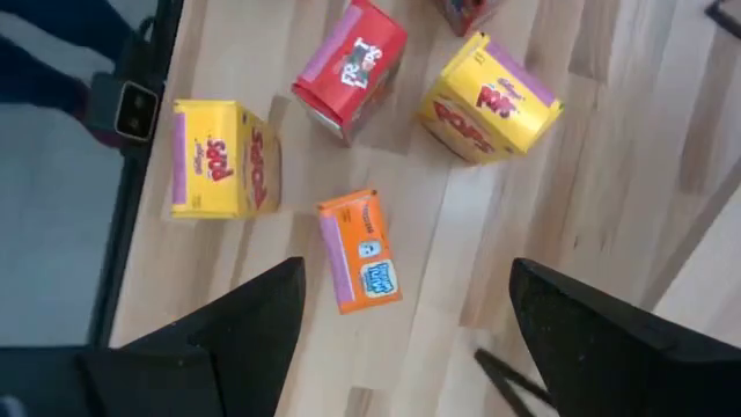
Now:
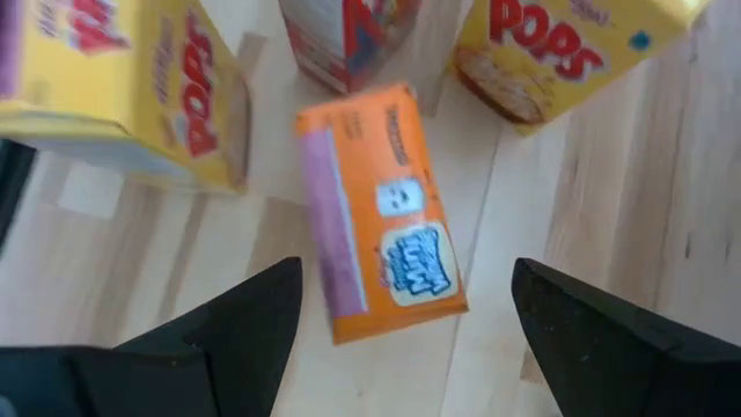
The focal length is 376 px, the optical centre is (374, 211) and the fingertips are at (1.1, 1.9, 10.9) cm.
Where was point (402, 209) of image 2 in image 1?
[370, 254]
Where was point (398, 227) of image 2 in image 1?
[368, 263]
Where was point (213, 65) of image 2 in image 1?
[263, 146]
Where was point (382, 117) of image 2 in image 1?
[360, 210]
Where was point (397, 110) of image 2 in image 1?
[368, 207]
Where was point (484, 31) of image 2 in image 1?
[433, 114]
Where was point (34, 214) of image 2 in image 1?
[146, 223]
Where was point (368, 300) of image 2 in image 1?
[355, 295]
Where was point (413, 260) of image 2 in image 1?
[375, 277]
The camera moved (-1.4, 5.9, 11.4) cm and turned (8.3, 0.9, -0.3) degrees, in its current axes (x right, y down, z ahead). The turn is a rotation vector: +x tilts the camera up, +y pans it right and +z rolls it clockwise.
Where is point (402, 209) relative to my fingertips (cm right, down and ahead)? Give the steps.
In image 1: (370, 254)
Lens distortion: small
Corrected for the turn = (370, 254) rotated by (-8.3, -0.9, 0.3) degrees = (364, 310)
Shift in y = 310 - 209 = 101 px
Pixels from centre = 310 - 211 = 99 px
Depth = (focal length × move down - pixels from centre × move ahead) / shift = (376 × 5.9 - 99 × 11.4) / 101 = (2218.4 - 1128.6) / 101 = 1089.8 / 101 = 10.8 cm
Right of the camera = (x - centre x) × depth / focal length = (402 - 374) × 10.8 / 376 = 0.8 cm
Down from the camera = (y - centre y) × depth / focal length = (209 - 211) × 10.8 / 376 = -0.1 cm
From the fingertips = (right, down, depth) - fingertips = (0.8, -0.1, 10.8) - (1.1, 1.9, 10.9) = (-0.3, -2.0, -0.1) cm
Between the fingers? no
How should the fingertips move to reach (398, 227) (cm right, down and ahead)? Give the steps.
In image 1: (368, 263)
Lens distortion: small
Corrected for the turn = (368, 263) rotated by (-8.3, -0.9, 0.3) degrees = (361, 320)
Shift in y = 320 - 227 = 93 px
Pixels from centre = 320 - 211 = 109 px
Depth = (focal length × move down - pixels from centre × move ahead) / shift = (376 × 5.9 - 109 × 11.4) / 93 = (2218.4 - 1242.6) / 93 = 975.8 / 93 = 10.5 cm
Right of the camera = (x - centre x) × depth / focal length = (398 - 374) × 10.5 / 376 = 0.7 cm
Down from the camera = (y - centre y) × depth / focal length = (227 - 211) × 10.5 / 376 = 0.4 cm
From the fingertips = (right, down, depth) - fingertips = (0.7, 0.4, 10.5) - (1.1, 1.9, 10.9) = (-0.4, -1.5, -0.4) cm
Between the fingers? maybe
